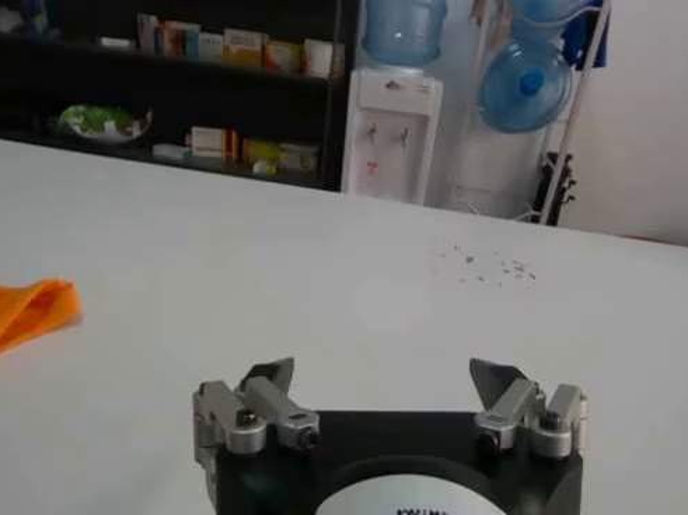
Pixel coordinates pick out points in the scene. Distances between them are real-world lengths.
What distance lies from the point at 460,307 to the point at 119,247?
340 mm

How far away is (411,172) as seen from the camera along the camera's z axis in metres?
1.586

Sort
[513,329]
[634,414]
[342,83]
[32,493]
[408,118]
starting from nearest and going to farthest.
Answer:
[32,493]
[634,414]
[513,329]
[408,118]
[342,83]

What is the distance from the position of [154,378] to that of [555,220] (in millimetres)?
1784

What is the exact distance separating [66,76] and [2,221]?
6.059 feet

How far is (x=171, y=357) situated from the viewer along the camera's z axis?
329 millimetres

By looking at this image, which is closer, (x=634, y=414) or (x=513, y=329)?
(x=634, y=414)

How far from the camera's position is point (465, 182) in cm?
191.5

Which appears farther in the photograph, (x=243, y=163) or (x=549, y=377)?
(x=243, y=163)

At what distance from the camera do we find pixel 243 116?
1909mm

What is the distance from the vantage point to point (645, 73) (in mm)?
1621

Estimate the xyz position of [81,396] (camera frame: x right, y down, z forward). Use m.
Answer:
(-0.163, 0.087, 0.290)

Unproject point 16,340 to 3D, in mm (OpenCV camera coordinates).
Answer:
(-228, 58, 326)

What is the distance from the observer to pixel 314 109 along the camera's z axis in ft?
6.035

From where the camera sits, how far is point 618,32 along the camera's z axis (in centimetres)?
158.4

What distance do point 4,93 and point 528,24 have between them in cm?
216.7

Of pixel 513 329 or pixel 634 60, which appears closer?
pixel 513 329

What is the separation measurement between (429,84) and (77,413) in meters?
1.376

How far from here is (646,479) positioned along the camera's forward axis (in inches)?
10.48

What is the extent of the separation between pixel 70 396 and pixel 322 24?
1735mm

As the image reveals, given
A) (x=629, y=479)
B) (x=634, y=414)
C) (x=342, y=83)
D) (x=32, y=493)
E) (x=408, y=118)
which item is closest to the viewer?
(x=32, y=493)

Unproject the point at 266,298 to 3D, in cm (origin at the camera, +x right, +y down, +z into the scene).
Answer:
(-6.7, 3.6, 40.6)

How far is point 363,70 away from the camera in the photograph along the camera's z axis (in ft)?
4.800
